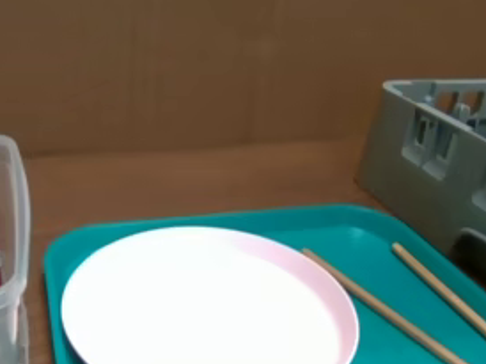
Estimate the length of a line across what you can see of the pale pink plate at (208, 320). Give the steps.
Actual span: about 17.9 cm
Edges: (64, 326), (357, 326)
Span in pixels = 357 - 64 = 293 px
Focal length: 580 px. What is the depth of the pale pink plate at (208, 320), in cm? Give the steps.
Depth = focal length * actual span / span in pixels = 580 * 17.9 / 293 = 35.4 cm
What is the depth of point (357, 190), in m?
0.582
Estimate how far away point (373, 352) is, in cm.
36.8
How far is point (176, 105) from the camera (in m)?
0.623
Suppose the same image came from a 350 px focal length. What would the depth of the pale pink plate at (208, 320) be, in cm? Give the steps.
Depth = focal length * actual span / span in pixels = 350 * 17.9 / 293 = 21.4 cm
